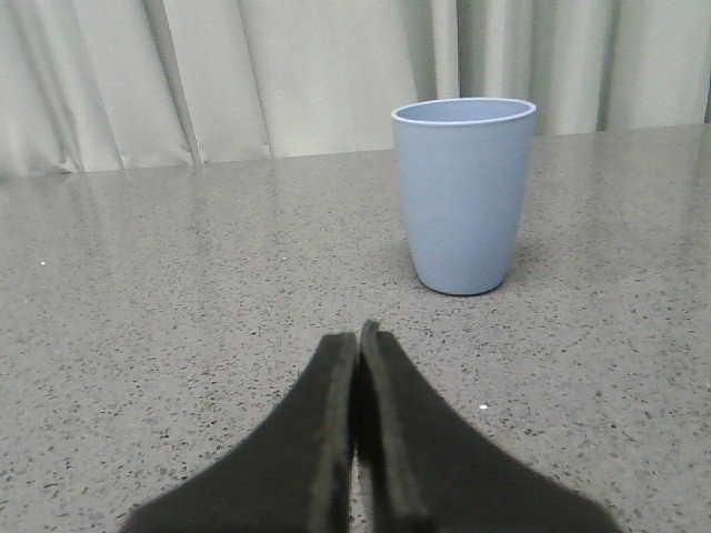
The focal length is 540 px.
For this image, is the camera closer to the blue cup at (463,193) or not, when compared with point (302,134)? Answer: Yes.
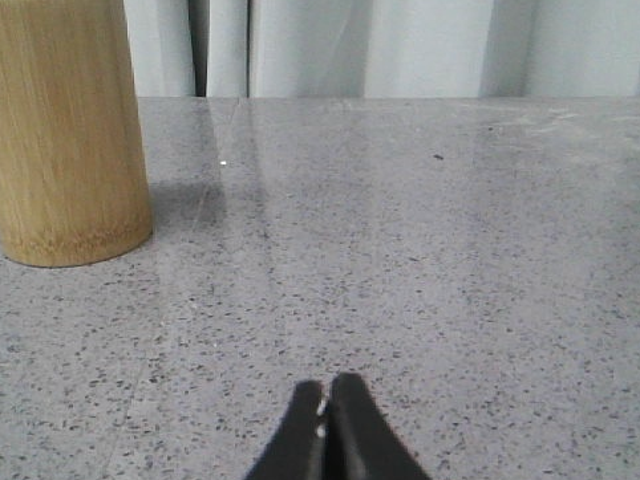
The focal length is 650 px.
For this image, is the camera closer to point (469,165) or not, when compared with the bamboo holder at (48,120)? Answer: No.
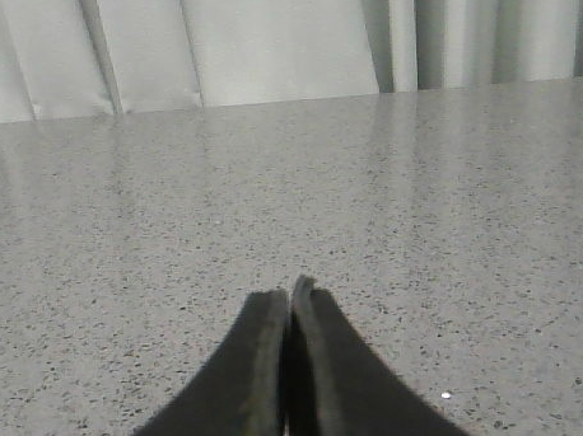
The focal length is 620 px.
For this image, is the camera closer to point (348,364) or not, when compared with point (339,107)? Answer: Yes.
